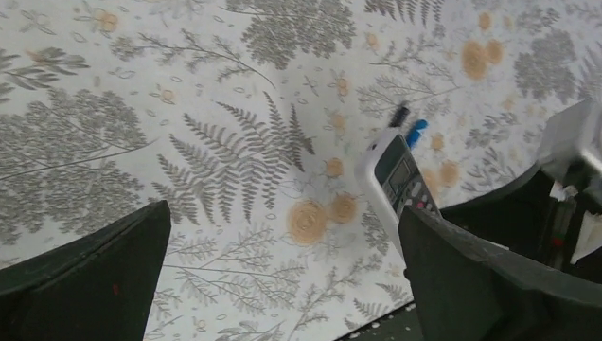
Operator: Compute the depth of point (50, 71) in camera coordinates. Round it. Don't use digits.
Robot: Eleven inches.
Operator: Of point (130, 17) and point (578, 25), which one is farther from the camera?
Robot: Point (578, 25).
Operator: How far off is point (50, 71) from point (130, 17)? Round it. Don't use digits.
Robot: Three inches.
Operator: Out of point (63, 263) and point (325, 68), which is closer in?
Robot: Point (63, 263).
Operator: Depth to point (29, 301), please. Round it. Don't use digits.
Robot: Three inches.
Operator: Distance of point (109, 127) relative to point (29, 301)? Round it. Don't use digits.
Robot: Nine inches.
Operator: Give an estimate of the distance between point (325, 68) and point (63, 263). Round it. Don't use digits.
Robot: Thirteen inches.
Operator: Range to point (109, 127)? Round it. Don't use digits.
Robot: Eleven inches.
